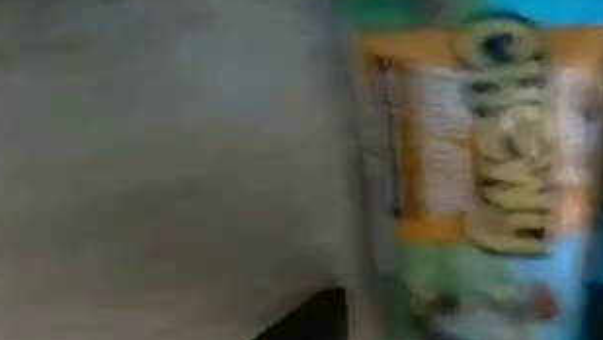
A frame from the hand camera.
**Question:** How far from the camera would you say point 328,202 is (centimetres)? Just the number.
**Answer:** 9.7

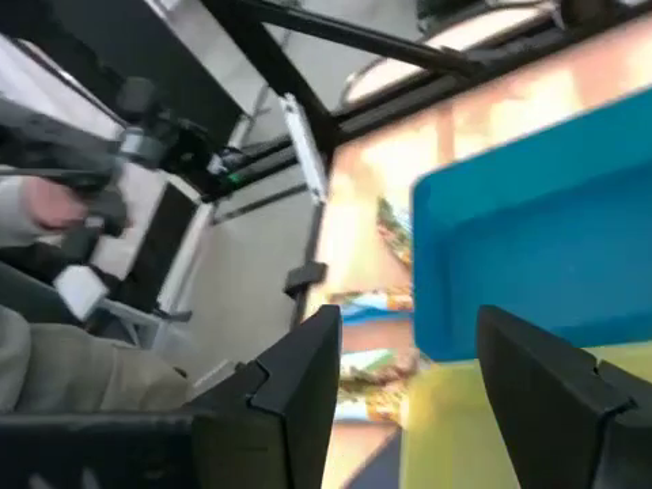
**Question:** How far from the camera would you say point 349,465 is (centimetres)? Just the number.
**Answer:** 36.2

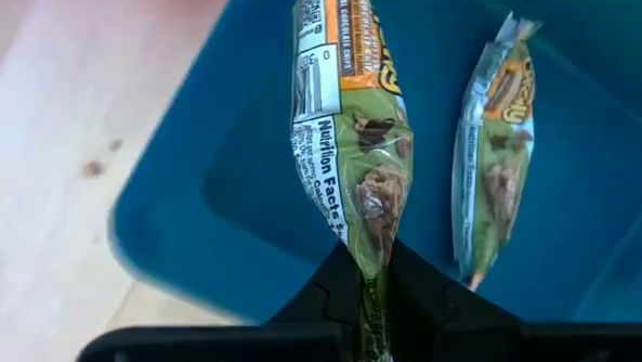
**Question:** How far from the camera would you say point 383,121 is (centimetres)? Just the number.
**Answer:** 8.9

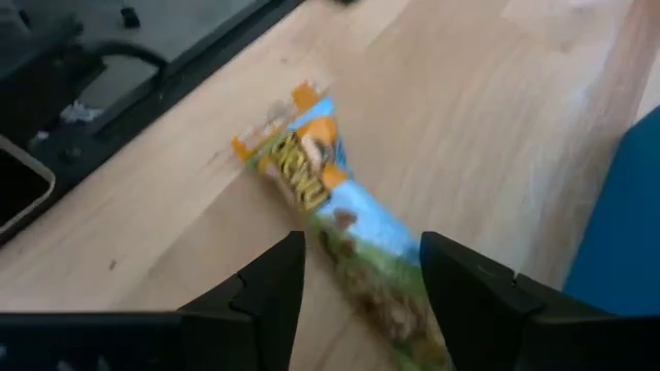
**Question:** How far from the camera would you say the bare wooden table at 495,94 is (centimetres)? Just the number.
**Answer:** 17.5

